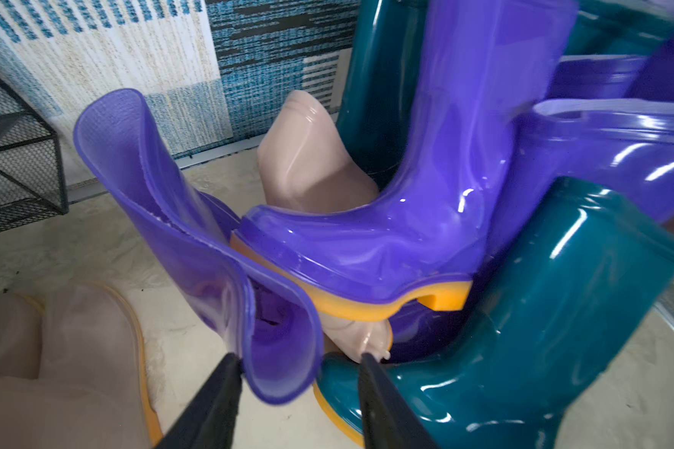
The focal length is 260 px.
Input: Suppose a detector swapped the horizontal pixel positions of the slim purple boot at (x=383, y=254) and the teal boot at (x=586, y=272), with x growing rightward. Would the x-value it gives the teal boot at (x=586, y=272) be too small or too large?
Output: too small
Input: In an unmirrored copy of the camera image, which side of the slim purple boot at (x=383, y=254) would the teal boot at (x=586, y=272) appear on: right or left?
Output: right
